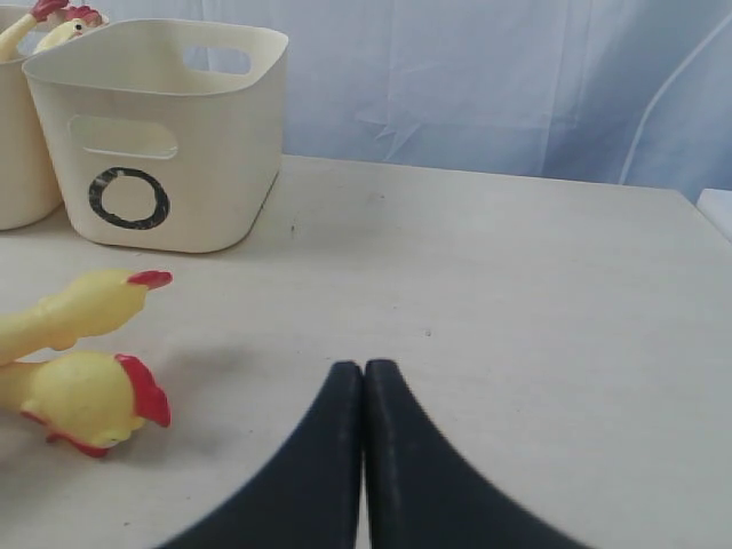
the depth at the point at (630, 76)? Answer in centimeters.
The depth is 72.3 cm.

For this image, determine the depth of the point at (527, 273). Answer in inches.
Maybe 20.0 in.

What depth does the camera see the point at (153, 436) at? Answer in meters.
Somewhere near 0.332 m.

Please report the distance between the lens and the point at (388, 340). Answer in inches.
16.4 in from the camera.

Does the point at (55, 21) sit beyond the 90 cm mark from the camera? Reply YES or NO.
NO

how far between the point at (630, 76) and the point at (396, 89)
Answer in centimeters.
My estimate is 29.8 cm.

